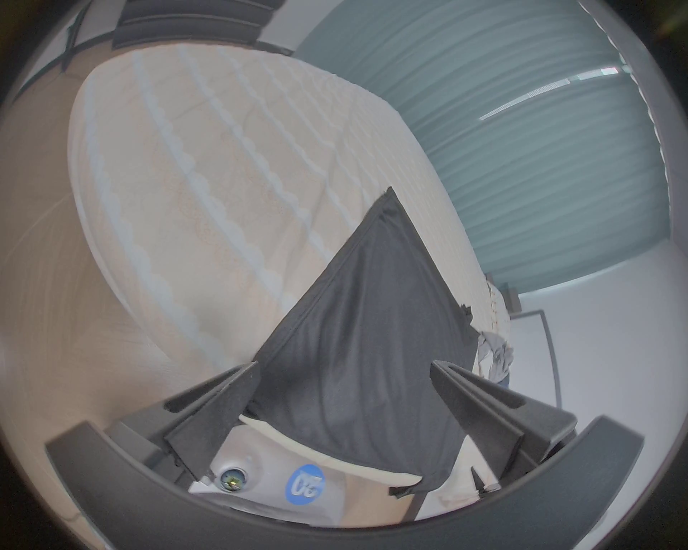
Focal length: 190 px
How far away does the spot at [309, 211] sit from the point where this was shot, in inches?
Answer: 8.2 in
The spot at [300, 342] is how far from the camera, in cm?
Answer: 16.1 cm
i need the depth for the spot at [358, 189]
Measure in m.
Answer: 0.296 m
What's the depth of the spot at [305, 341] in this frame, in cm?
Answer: 16.4 cm
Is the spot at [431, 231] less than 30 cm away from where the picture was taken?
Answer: no
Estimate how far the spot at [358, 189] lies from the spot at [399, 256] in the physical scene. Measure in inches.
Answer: 5.3 in
